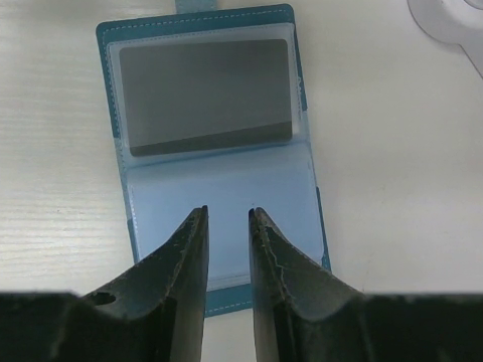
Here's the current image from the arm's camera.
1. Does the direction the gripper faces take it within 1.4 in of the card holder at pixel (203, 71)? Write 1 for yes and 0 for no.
1
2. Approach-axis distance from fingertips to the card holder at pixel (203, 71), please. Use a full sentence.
Along the tool axis, the card holder at pixel (203, 71) sits beyond the tool tip by 9 cm.
